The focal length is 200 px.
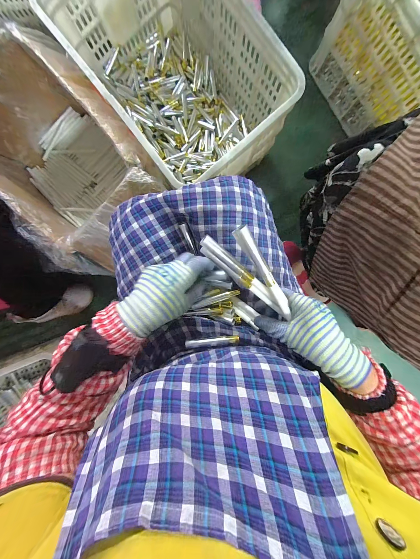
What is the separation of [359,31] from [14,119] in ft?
3.02

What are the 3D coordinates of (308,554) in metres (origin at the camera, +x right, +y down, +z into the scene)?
(0.061, 0.171, 0.122)

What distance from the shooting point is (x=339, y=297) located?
508mm

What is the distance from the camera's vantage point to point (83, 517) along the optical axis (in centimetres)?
15.1

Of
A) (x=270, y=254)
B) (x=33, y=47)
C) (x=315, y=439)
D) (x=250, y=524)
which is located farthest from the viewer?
(x=33, y=47)

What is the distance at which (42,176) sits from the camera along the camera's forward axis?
0.63m

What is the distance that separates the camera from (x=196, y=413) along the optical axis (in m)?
0.19

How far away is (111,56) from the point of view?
0.58m

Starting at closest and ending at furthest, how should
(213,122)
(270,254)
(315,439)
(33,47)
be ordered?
(315,439), (270,254), (33,47), (213,122)

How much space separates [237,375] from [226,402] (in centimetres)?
2.9

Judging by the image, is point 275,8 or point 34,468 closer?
point 34,468

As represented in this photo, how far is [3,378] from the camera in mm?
764

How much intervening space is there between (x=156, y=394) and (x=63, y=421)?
0.14m

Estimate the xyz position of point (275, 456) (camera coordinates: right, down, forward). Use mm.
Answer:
(53, 142, 157)

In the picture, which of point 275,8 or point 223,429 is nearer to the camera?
point 223,429

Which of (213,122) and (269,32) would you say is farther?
(213,122)

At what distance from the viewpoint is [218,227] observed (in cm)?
30.8

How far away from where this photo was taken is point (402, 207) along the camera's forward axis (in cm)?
33.9

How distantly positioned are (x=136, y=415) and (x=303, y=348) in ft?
0.69

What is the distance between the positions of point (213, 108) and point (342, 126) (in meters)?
0.44

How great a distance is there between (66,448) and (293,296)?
34.4 centimetres

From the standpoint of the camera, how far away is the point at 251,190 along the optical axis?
1.064ft

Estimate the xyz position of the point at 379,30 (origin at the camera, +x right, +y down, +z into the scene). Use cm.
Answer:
(39.9, -58.8, 46.1)
